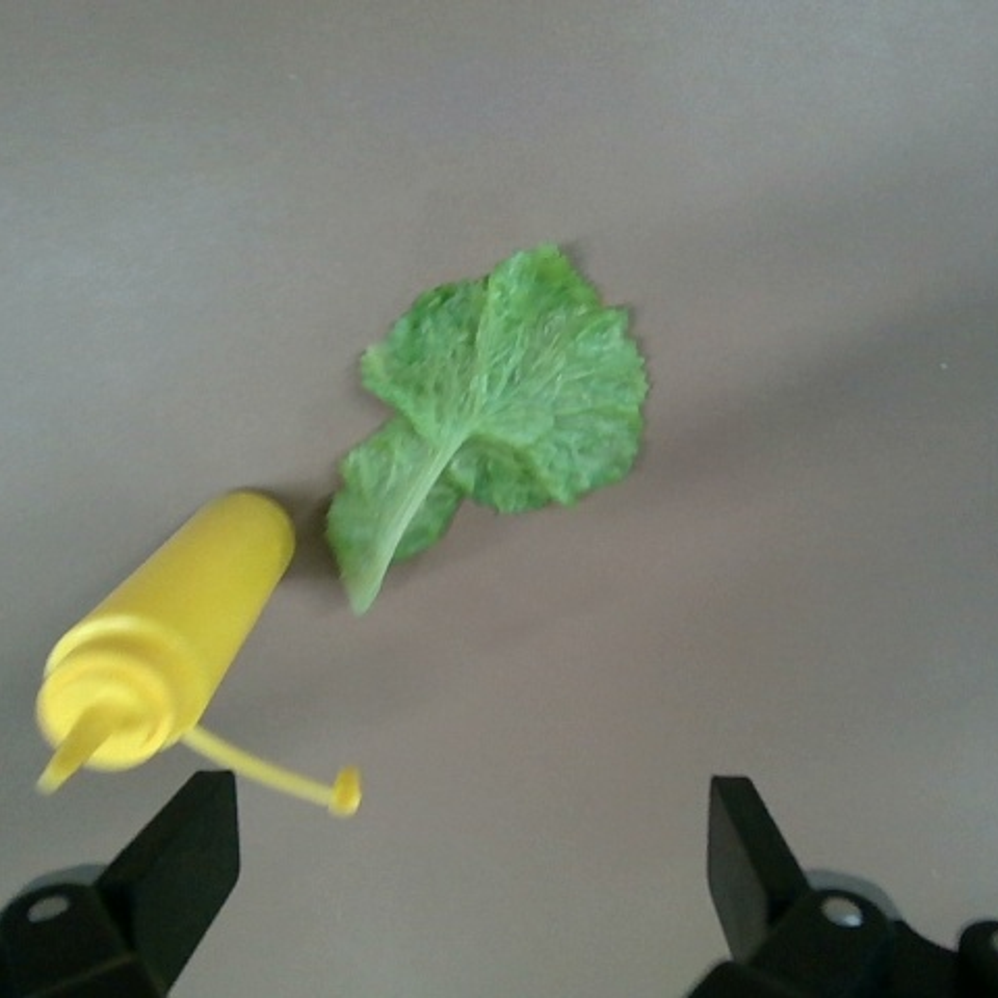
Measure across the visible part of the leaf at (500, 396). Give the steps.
Actual span ≈ 13.9 cm
Edges: (343, 478), (627, 331)
Span in pixels = sqrt((627 - 343)^2 + (478 - 331)^2) = 320 px
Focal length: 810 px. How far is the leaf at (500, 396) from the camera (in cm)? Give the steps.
Distance = focal length * actual span / span in pixels = 810 * 13.9 / 320 = 35.2 cm
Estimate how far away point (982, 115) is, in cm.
34.0
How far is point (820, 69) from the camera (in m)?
0.329
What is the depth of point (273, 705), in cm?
40.5
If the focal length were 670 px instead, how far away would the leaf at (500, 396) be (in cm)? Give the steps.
Distance = focal length * actual span / span in pixels = 670 * 13.9 / 320 = 29.1 cm
